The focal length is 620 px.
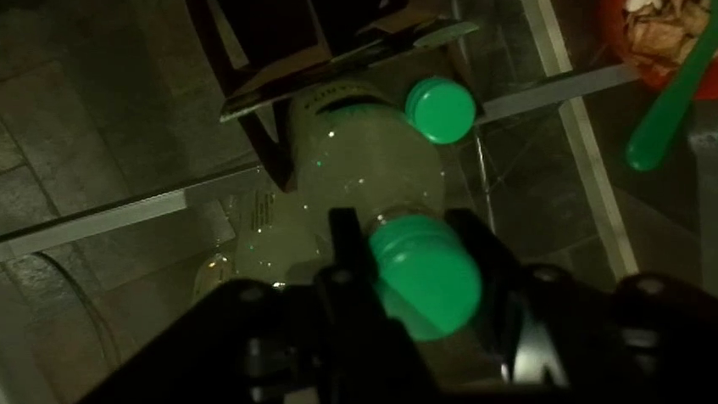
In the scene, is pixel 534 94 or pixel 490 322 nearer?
pixel 490 322

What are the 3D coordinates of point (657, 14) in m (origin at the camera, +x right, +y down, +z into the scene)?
(0.188, -0.120, 0.413)

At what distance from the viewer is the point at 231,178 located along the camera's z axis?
1.461 feet

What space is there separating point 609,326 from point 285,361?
57mm

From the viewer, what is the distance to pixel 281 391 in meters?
0.121

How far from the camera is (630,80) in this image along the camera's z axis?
462mm

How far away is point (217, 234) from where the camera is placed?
474 mm

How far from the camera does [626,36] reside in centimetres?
40.9

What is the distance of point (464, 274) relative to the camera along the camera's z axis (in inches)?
5.66

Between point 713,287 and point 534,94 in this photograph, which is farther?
point 713,287

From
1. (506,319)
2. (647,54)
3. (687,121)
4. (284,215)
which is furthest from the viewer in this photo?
(687,121)

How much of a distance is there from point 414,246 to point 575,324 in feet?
0.146

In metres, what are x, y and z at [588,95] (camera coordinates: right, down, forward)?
(0.165, -0.078, 0.469)

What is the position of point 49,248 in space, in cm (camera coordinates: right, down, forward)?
(-22.8, 3.4, 44.0)

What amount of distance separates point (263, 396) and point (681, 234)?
486mm

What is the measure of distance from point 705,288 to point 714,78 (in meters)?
0.203

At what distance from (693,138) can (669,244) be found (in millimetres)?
89

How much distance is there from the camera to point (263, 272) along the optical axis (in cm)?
32.4

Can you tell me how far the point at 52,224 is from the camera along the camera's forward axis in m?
0.441

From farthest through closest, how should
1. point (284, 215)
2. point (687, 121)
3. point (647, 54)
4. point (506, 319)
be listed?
1. point (687, 121)
2. point (647, 54)
3. point (284, 215)
4. point (506, 319)

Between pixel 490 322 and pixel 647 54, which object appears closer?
pixel 490 322

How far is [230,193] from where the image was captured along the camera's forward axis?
448mm

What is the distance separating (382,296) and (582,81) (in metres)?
0.365
